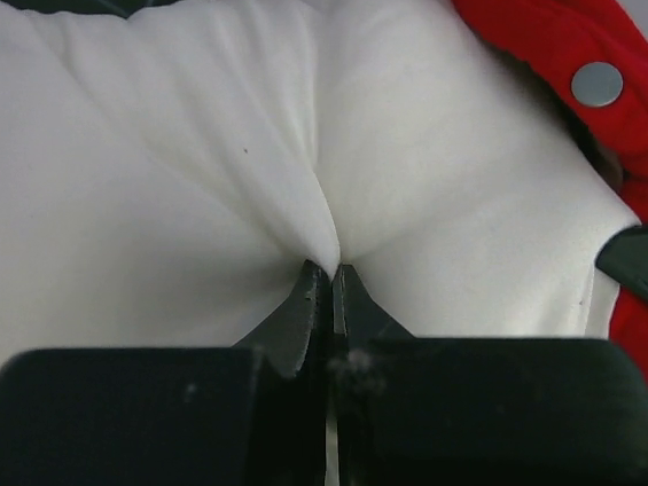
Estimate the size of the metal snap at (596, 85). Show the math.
Physical size ≈ 1.4 cm
Edges: (596, 62), (596, 108)
Apparent size = 108 − 62 = 46 px
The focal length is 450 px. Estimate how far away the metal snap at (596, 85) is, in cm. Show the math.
Depth = focal length × physical size ÷ apparent size = 450 × 1.4 ÷ 46 = 13.7 cm
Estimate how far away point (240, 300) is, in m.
0.139
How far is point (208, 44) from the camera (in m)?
0.146
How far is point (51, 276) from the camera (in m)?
0.127
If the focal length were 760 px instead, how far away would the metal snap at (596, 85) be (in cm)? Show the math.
Depth = focal length × physical size ÷ apparent size = 760 × 1.4 ÷ 46 = 23.1 cm
